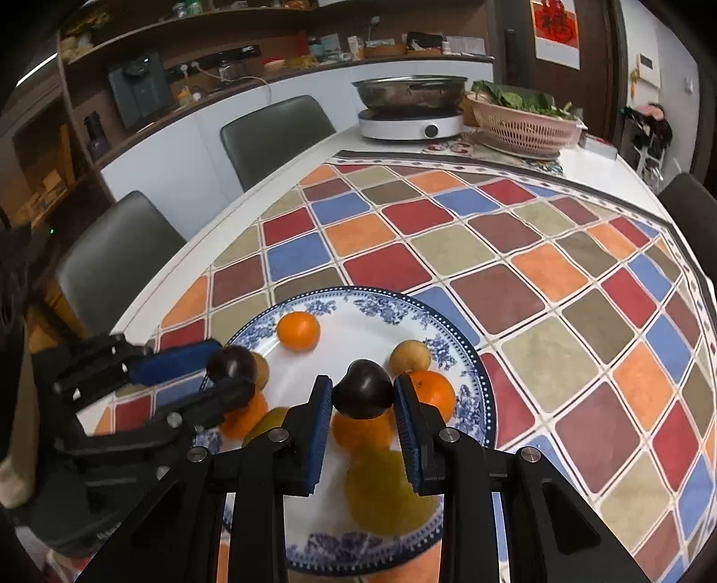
- depth to the surface at [521, 338]: 192 mm.
- measured depth of the surface at [267, 533]: 41 mm.
- nearest to cam (the surface at [218, 332]|the surface at [295, 143]): The surface at [218, 332].
- est. distance the surface at [267, 533] to the surface at [218, 332]: 242 mm.
- est. distance the surface at [357, 495] to the surface at [521, 338]: 165 mm.
- depth at the surface at [529, 206]: 305 mm.
- range the surface at [529, 206] to the surface at [568, 454]: 308 mm.
- the surface at [357, 495] distance from lens: 109 mm.
